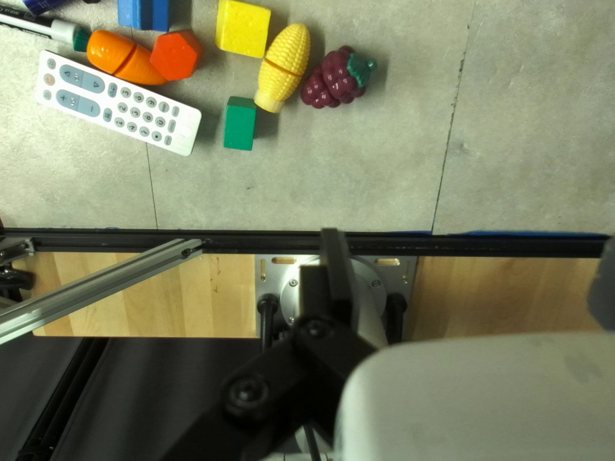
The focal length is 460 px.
**Question:** Planning a pinch grasp on the remote: how wide is it?
**Answer:** roughly 46 millimeters

**Question:** Planning a pinch grasp on the toy corn: how wide is it?
**Answer:** roughly 35 millimeters

**Question:** From this vantage point, how far off is the remote?
**Answer:** roughly 418 millimeters

**Question:** The remote length?
**Answer:** roughly 149 millimeters

